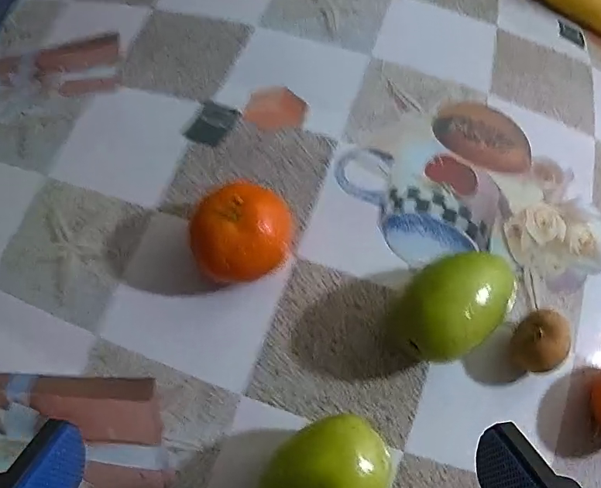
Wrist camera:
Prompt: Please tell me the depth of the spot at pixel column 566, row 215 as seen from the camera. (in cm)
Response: ~20.8 cm

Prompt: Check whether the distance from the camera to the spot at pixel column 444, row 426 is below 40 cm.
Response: yes

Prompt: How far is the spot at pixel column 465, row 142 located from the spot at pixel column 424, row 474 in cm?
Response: ~15.4 cm

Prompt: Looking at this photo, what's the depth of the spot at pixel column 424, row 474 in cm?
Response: ~16.3 cm

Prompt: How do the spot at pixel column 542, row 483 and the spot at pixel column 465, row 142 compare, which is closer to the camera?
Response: the spot at pixel column 542, row 483

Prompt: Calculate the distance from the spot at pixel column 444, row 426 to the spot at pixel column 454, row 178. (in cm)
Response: ~11.1 cm

